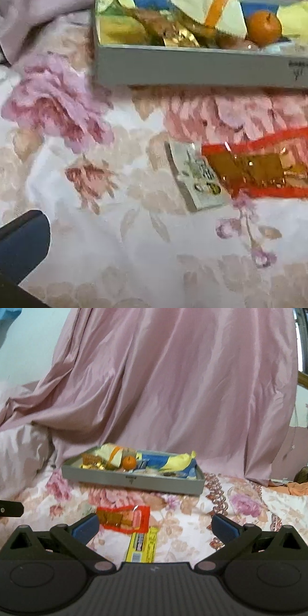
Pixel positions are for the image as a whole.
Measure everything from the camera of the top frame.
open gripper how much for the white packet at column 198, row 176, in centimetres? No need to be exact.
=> 3
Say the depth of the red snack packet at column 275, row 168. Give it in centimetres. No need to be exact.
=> 37
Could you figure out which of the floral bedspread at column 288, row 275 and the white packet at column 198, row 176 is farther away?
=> white packet
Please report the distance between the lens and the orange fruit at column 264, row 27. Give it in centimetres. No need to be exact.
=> 39
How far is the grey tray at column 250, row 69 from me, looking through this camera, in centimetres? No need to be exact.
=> 35
